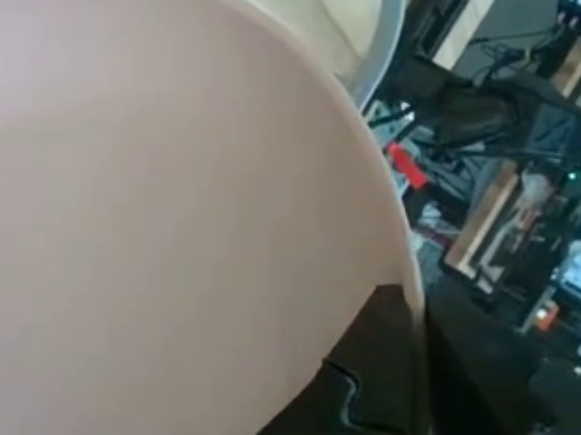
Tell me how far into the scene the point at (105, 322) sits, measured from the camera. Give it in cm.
~15cm

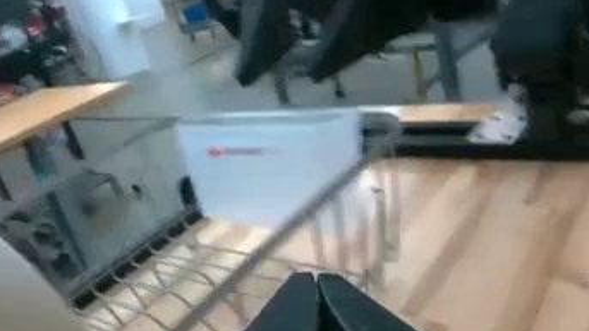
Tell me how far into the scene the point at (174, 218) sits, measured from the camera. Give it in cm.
~67cm

